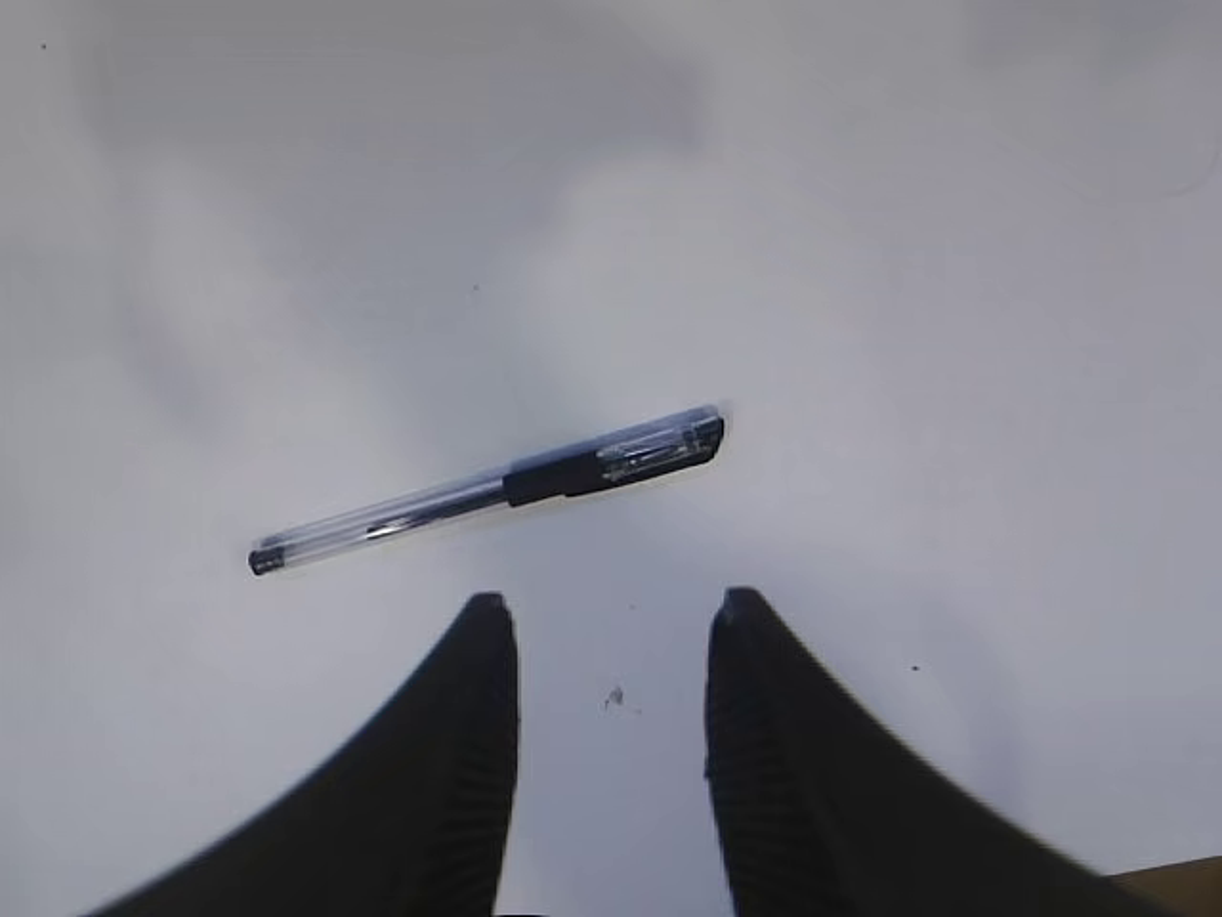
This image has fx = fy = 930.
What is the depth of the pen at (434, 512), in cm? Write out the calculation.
Real size ~ 15.4 cm
Edges: (250, 566), (725, 428)
Size in the image = sqrt((725 - 250)**2 + (566 - 428)**2) = 495 px
Depth = focal length * real size / size in the image = 930 * 15.4 / 495 = 28.9 cm
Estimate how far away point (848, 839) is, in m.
0.068
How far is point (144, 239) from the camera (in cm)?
27.3
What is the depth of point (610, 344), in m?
0.274
